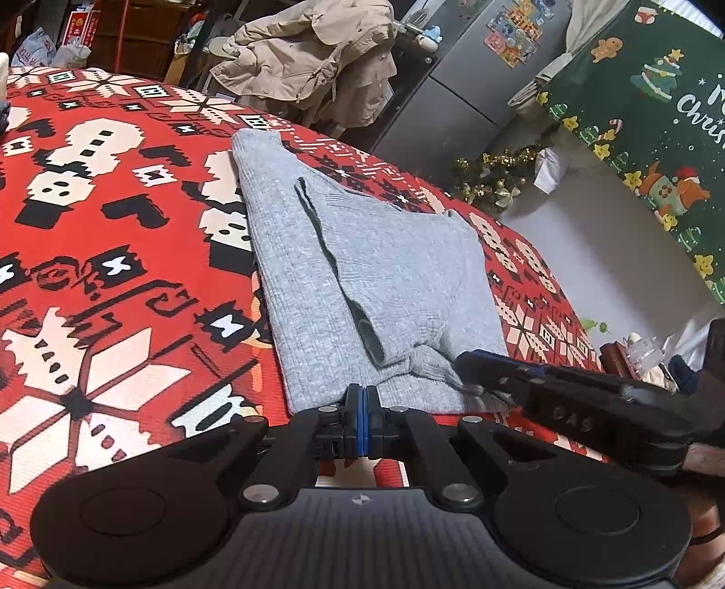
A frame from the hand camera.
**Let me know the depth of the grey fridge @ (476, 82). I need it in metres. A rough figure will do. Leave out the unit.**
1.19

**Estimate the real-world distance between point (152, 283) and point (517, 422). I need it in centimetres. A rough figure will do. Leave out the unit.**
27

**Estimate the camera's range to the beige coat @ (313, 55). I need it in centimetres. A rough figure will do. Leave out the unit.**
69

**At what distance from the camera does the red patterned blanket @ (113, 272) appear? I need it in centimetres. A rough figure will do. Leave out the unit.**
13

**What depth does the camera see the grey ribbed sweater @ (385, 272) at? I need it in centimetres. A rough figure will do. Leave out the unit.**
23

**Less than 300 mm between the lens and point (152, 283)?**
Yep.

